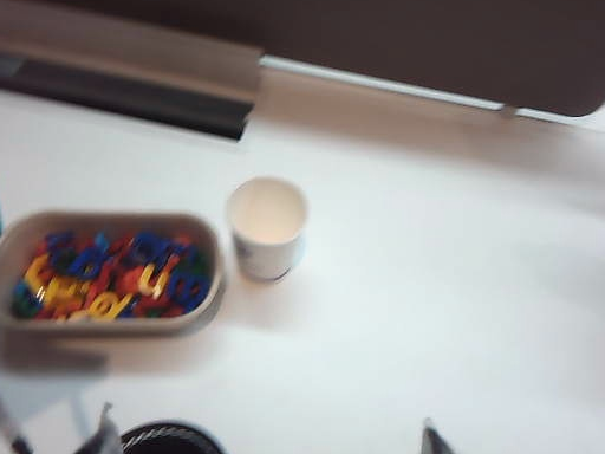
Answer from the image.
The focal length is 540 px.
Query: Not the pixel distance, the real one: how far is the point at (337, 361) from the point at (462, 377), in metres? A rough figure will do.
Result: ~0.11 m
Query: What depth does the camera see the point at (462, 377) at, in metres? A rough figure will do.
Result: ~0.48 m
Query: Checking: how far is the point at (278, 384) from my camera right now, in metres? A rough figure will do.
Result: ~0.46 m
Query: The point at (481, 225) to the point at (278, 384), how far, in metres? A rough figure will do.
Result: ~0.28 m
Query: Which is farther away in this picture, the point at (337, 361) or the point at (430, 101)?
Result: The point at (430, 101)
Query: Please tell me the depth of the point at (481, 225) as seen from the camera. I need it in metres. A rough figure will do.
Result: ~0.58 m
